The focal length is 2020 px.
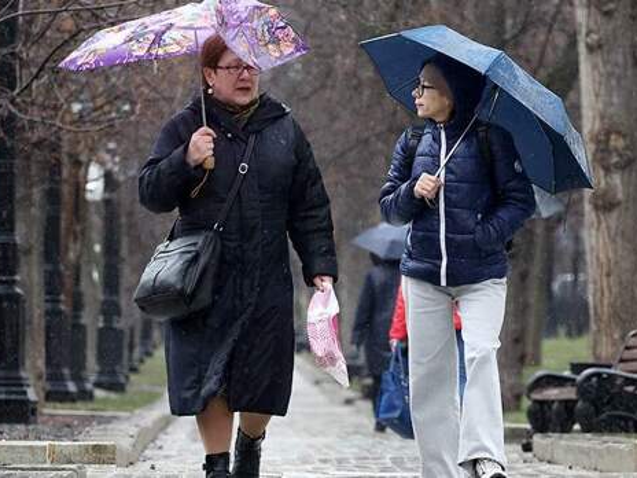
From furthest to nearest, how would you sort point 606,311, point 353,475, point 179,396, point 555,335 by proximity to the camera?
point 555,335
point 606,311
point 353,475
point 179,396

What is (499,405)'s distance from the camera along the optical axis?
8.65 metres

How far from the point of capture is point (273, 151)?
8.09 meters

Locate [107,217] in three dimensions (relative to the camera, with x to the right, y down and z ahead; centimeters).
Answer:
(-341, -34, 3269)

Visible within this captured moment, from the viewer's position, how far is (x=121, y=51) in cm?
857

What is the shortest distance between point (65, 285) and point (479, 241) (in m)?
21.4

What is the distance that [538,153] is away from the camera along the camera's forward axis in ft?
29.4

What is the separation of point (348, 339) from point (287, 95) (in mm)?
15672

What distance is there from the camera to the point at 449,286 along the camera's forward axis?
8780 millimetres

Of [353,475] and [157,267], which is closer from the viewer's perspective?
[157,267]

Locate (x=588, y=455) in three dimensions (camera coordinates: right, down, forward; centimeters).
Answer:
(172, 138, 1288)

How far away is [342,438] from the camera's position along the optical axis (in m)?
21.3

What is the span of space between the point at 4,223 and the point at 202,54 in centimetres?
912

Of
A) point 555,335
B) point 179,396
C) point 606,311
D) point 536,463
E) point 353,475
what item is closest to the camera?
point 179,396

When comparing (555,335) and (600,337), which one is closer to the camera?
(600,337)

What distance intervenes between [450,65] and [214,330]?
6.32 ft

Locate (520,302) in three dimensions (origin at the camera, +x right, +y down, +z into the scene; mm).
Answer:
(2841, 896, 28322)

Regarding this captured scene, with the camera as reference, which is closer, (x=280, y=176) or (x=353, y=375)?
(x=280, y=176)

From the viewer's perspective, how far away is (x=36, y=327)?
2299 centimetres

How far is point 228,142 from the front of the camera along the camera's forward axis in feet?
26.5

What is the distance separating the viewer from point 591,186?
9.20 meters

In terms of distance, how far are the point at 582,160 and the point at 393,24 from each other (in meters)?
13.8

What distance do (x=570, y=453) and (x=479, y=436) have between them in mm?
5102
